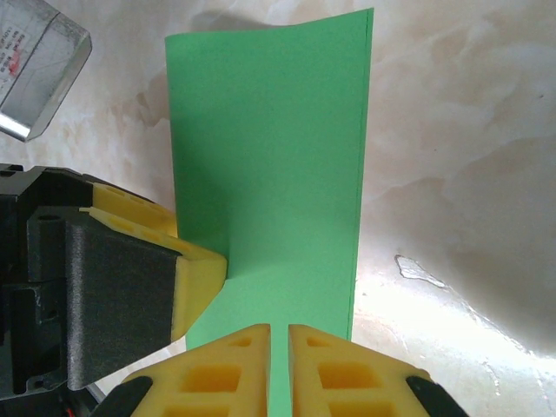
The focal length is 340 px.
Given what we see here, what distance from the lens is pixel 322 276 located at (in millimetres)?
136

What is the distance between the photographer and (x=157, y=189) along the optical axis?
20.8cm

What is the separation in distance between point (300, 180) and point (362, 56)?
4.9 cm

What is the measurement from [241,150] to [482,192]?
96mm

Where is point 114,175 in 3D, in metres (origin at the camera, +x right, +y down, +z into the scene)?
(-0.117, -0.026, 0.244)

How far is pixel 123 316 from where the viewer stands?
118mm

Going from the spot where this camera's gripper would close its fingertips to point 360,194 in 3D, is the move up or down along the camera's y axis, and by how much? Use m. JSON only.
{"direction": "up", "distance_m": 0.042}

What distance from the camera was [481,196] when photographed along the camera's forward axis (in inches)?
3.74

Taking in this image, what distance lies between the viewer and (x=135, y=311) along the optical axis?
119 mm

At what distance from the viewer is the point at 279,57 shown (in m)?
0.13

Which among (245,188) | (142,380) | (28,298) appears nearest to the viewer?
(142,380)

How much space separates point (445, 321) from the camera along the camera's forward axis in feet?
0.35

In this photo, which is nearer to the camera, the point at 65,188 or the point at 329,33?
the point at 329,33

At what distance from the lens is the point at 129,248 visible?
113mm

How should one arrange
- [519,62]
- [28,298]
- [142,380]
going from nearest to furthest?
1. [142,380]
2. [519,62]
3. [28,298]

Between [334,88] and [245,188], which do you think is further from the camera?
[245,188]

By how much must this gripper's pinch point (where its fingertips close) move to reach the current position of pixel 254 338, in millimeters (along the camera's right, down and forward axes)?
(-6, -5, -12)

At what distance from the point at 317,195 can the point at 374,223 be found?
2.5 cm

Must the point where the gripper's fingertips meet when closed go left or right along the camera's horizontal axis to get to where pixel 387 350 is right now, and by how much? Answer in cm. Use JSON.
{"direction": "right", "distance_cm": 3.9}

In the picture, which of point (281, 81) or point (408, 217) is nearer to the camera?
point (408, 217)

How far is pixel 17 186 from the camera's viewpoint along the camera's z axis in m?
0.12

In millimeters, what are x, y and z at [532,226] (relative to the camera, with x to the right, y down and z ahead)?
(66, 4, 88)

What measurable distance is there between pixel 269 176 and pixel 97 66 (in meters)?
0.17

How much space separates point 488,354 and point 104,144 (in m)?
0.26

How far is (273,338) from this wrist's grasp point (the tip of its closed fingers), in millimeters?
71

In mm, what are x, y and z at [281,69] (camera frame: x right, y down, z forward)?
(1, -55, 132)
